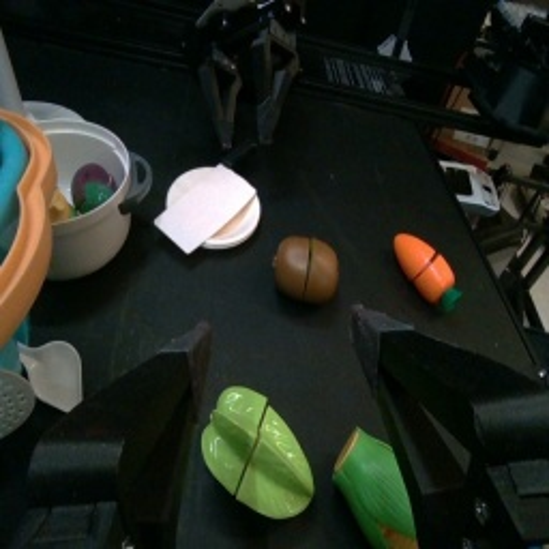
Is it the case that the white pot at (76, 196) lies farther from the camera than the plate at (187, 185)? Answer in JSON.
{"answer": false}
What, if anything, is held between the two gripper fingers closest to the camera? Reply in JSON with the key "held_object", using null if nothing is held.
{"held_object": null}
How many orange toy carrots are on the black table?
Just one
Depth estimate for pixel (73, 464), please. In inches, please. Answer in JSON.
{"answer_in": 2.7}
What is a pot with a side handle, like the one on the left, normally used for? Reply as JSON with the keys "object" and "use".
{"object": "pot", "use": "cooking food"}
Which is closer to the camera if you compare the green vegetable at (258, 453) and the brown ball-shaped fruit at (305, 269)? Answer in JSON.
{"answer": "green vegetable"}
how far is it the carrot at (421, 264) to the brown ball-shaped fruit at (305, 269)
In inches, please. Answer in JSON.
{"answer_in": 5.5}
